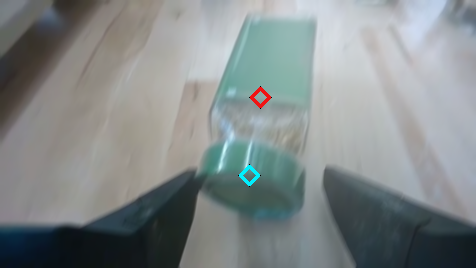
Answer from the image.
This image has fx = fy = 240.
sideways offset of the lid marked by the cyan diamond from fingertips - 0.3 in to the left
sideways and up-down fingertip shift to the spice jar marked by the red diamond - 0.1 in to the left and 1.4 in up
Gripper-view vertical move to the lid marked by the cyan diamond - Up
